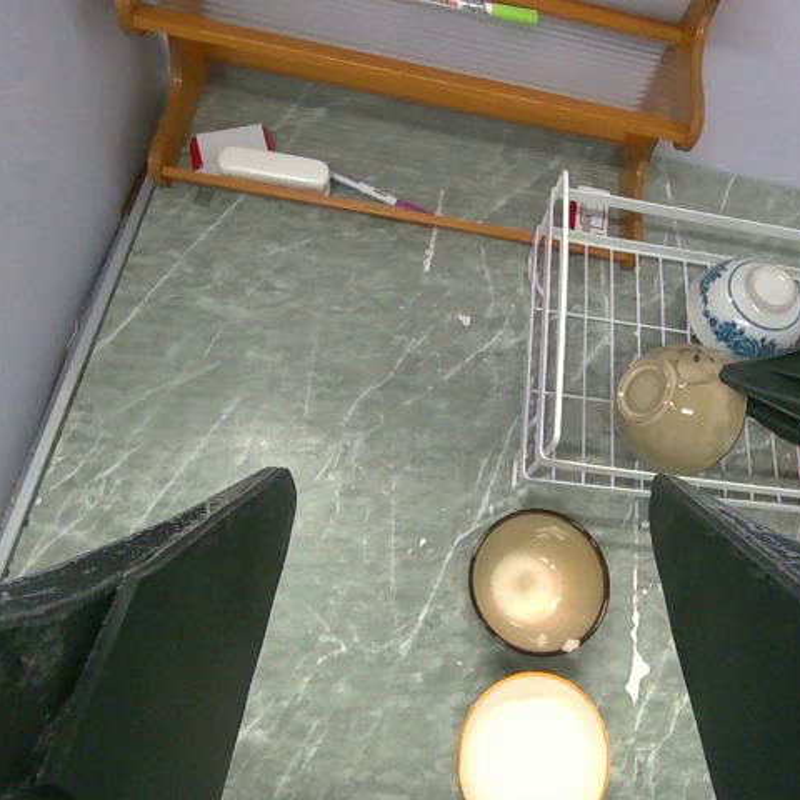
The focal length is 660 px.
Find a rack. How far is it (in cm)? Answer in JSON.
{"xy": [597, 315], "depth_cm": 67.5}
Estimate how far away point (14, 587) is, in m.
0.09
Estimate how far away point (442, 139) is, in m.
0.73
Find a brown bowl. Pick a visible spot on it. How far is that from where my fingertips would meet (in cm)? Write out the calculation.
Where the fingertips would meet: pixel (480, 487), depth ≈ 14.9 cm
Brown bowl: pixel (537, 567), depth ≈ 55.5 cm
Forward = object depth - fingertip depth = 55.5 - 14.9 = 40.6 cm
Right of the fingertips ≈ 5.2 cm
Down from the fingertips ≈ 12.0 cm
Straight-line distance = √(forward² + right² + down²) = √(40.6² + 5.2² + 12.0²) = 42.7 cm
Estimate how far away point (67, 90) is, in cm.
52.0
